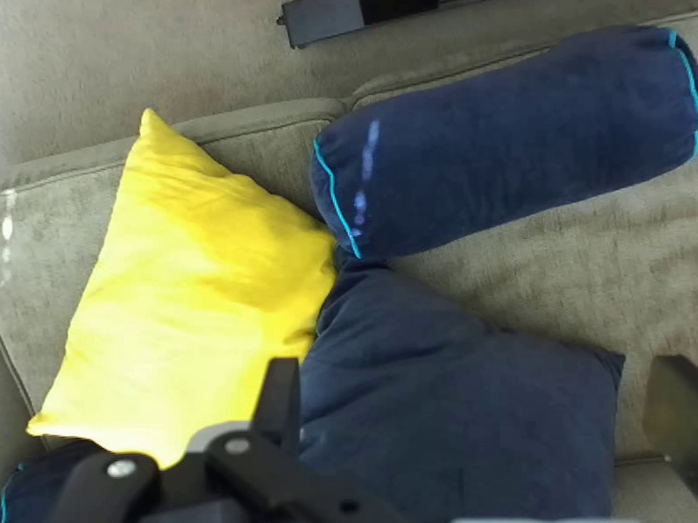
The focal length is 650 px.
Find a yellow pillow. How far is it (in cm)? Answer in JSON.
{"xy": [211, 281], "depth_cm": 73.6}
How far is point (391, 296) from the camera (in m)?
0.740
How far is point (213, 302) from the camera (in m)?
0.733
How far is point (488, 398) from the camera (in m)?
0.683
